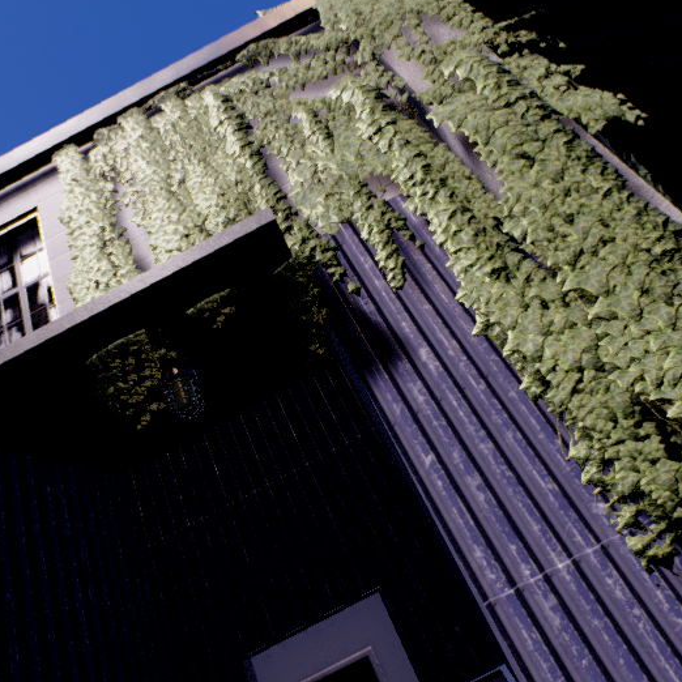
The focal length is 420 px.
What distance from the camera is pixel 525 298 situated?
105 inches

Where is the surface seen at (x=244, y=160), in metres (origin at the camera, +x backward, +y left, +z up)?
(-3.73, 0.84, 1.55)

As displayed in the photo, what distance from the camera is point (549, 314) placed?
2568 millimetres

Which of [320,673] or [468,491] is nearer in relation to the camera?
[468,491]

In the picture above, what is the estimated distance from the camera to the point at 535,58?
3473 millimetres

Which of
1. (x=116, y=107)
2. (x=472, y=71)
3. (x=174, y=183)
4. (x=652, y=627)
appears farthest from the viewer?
(x=116, y=107)

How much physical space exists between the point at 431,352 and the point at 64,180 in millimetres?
3870

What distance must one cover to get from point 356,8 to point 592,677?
17.3 feet

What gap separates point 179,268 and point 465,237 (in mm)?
1959

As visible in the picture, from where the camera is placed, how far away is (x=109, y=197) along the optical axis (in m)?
3.94

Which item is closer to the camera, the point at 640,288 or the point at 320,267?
the point at 640,288

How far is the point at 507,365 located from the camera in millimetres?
2647

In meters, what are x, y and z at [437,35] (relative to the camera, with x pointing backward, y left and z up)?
(-3.80, -0.82, 2.59)

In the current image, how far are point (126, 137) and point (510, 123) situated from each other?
3.54 metres

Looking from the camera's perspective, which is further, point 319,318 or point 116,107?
point 116,107

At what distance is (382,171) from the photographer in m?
3.42

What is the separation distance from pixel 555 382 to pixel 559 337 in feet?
0.89

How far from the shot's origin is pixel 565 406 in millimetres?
2424

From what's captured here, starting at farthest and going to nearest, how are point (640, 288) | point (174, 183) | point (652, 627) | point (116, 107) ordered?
point (116, 107), point (174, 183), point (640, 288), point (652, 627)

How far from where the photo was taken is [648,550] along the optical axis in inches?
82.1

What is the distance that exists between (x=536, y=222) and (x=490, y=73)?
4.44 ft

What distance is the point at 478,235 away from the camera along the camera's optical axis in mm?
2934

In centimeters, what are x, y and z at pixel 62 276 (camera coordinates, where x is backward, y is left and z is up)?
(-370, 248, 56)
